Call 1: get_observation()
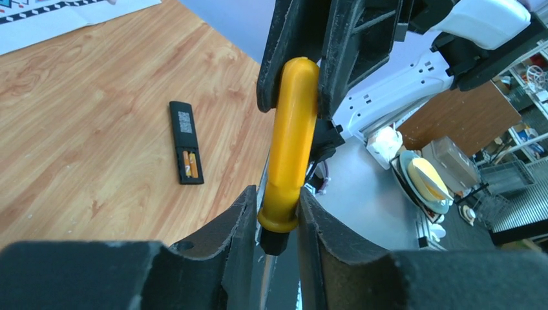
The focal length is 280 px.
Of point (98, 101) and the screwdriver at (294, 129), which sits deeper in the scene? point (98, 101)
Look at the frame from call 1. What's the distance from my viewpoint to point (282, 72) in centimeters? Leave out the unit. 11.4
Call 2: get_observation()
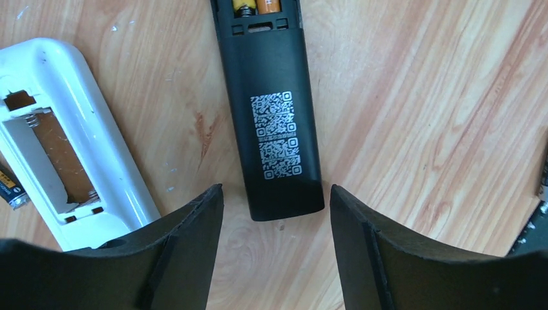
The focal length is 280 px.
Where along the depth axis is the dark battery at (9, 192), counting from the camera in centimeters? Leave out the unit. 13.6
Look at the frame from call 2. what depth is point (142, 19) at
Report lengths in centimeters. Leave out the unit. 13.0
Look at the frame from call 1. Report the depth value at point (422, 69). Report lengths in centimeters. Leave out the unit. 44.1
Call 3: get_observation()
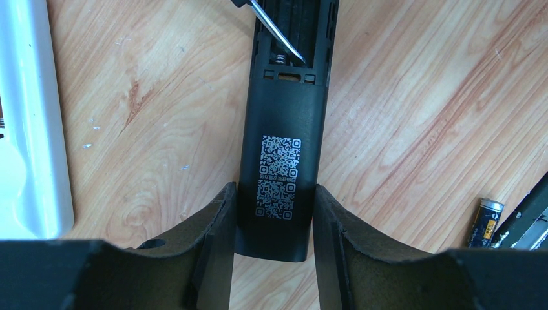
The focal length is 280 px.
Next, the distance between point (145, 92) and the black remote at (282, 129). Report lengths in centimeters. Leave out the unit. 7.8
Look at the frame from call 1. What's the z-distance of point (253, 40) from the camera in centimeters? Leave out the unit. 72.9
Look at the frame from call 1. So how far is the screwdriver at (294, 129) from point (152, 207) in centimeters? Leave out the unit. 33.4
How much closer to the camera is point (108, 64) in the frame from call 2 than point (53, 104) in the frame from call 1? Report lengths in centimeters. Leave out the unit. 23.4
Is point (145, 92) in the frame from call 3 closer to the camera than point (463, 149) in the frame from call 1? Yes
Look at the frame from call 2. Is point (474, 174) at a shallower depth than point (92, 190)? No
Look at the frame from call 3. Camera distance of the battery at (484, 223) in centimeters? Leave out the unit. 14.8
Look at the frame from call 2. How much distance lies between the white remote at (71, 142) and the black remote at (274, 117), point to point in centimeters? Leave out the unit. 9.0
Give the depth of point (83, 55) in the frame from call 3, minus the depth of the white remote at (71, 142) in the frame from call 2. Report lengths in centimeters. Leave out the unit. 2.6
